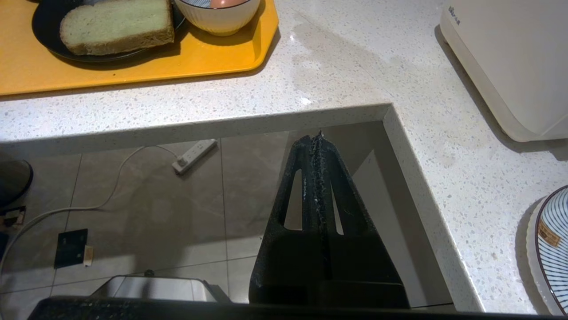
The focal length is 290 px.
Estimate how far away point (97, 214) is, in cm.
116.7
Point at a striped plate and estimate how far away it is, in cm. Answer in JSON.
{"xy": [547, 234], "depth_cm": 27.4}
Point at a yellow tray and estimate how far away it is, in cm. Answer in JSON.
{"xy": [202, 54], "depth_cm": 39.3}
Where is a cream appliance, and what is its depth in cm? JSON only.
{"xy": [506, 34], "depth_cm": 31.3}
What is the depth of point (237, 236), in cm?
114.9
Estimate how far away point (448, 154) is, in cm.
33.4
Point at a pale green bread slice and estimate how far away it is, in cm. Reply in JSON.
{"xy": [117, 26], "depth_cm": 36.6}
